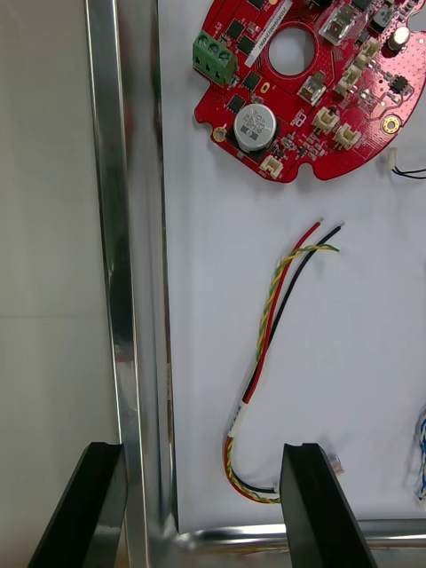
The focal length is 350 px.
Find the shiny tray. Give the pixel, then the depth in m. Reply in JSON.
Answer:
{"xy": [110, 266], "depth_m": 0.137}

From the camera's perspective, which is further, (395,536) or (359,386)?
(395,536)

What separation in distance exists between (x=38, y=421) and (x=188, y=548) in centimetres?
11.7

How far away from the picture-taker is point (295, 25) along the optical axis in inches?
5.41

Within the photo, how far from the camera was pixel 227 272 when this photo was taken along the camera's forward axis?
169mm

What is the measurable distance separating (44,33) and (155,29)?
4.6 cm

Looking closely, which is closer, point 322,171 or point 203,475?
point 322,171

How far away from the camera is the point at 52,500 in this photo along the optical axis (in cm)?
21.0

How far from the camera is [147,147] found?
144 millimetres

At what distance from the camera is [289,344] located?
18.1 cm

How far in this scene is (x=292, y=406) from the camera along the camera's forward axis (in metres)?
0.191

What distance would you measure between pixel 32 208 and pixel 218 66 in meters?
0.102

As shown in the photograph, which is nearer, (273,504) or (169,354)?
(169,354)

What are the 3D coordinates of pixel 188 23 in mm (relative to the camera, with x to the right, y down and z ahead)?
(-7, -106, 141)

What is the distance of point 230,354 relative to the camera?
181 mm

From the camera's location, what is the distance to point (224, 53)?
0.427 ft

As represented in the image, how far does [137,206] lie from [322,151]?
79mm

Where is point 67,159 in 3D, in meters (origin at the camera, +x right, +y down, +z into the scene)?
(-0.061, -0.056, 0.156)
